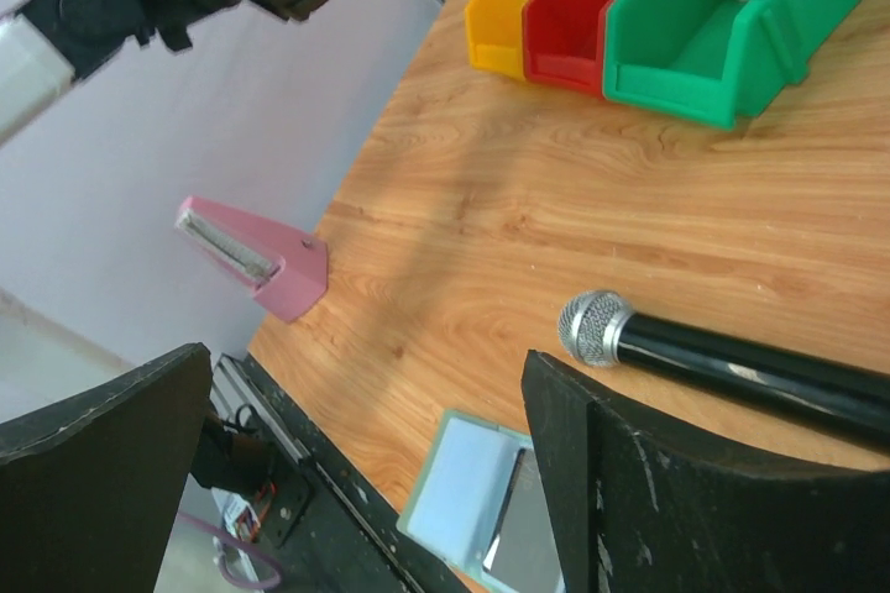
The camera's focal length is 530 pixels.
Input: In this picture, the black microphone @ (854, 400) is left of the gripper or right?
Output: right
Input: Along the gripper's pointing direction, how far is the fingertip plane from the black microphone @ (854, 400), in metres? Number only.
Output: 0.029
